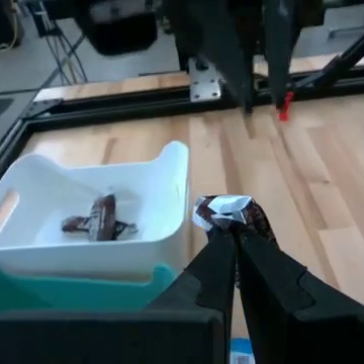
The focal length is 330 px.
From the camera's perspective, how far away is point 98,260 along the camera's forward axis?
10.60 inches

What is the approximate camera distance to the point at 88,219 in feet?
1.240

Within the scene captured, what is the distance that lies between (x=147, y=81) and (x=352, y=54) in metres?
0.371

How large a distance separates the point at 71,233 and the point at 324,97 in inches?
17.68

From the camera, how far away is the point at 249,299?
0.281 ft

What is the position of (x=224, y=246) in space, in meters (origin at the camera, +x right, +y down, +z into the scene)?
(0.012, 0.018, 0.089)

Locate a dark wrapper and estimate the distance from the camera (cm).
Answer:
(227, 212), 11.2 cm

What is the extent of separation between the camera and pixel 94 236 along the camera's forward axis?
13.74 inches

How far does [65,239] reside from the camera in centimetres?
37.6

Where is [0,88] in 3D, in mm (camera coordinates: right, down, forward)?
(-1620, -839, 3052)

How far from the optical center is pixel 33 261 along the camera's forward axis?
27.7 cm

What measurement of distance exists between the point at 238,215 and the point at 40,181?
1.083ft

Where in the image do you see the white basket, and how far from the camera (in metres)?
[82,257], 0.269 metres

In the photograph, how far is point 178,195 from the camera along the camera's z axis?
0.302m

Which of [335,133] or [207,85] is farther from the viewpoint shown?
[207,85]

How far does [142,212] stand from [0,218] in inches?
5.81

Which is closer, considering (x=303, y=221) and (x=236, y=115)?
(x=303, y=221)

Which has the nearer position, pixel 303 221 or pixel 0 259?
pixel 0 259

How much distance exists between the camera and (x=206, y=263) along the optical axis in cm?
7.8
